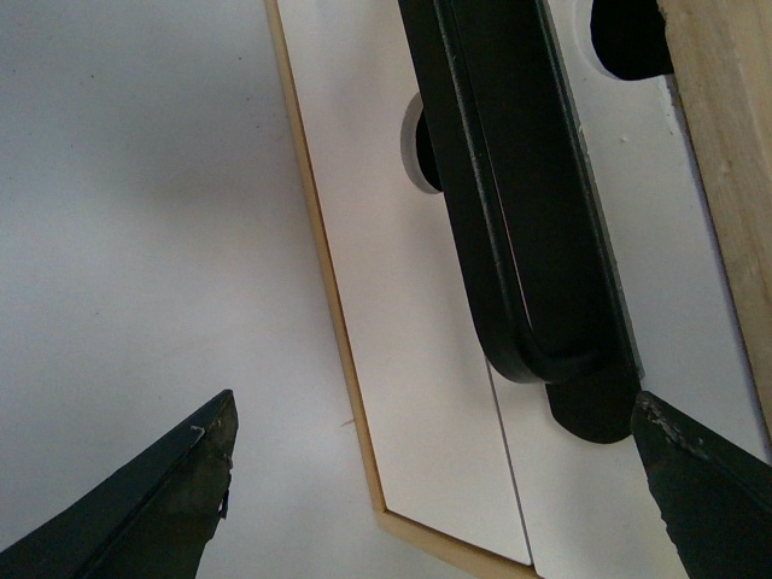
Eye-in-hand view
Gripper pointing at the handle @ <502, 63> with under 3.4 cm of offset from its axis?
No.
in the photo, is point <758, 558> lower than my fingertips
Yes.
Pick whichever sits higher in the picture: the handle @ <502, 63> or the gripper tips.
The handle @ <502, 63>.
